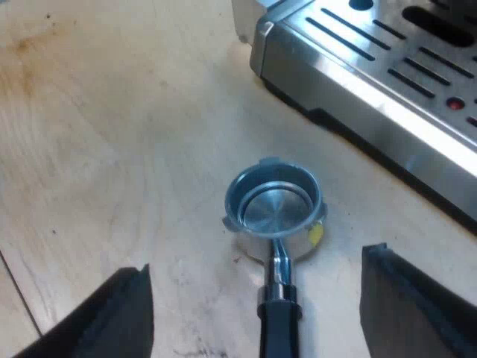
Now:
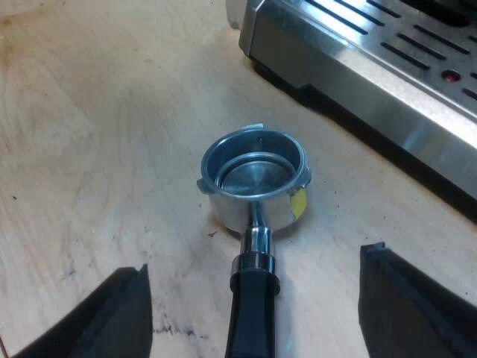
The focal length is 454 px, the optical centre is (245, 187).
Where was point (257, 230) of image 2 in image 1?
[279, 260]
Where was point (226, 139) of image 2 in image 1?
[245, 173]
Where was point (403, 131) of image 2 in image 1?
[411, 157]
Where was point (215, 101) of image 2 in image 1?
[230, 123]
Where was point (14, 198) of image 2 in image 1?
[54, 232]
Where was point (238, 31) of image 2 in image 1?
[247, 47]
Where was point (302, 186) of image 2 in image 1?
[319, 222]
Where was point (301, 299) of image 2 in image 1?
[322, 321]
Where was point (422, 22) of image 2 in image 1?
[426, 42]
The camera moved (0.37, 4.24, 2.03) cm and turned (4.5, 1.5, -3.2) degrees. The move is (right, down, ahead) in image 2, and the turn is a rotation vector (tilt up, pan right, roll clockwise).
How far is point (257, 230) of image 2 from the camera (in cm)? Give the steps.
Match in image 1: (279, 260)
Lens distortion: small
With the camera's turn undone = (279, 260) rotated by (-4.5, -1.5, 3.2) degrees = (262, 298)
Disparity in y = 298 - 230 = 68 px
Pixels from centre = 298 - 187 = 111 px
Depth = (focal length * move down - pixels from centre * move ahead) / disparity = (454 * 4.24 - 111 * 2.03) / 68 = (1924.96 - 225.33) / 68 = 1699.63 / 68 = 25.0 cm
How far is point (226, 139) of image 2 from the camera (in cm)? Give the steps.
Match in image 1: (245, 173)
Lens distortion: small
With the camera's turn undone = (245, 173) rotated by (-4.5, -1.5, 3.2) degrees = (233, 208)
Disparity in y = 208 - 139 = 69 px
Pixels from centre = 208 - 187 = 21 px
Depth = (focal length * move down - pixels from centre * move ahead) / disparity = (454 * 4.24 - 21 * 2.03) / 69 = (1924.96 - 42.63) / 69 = 1882.33 / 69 = 27.3 cm
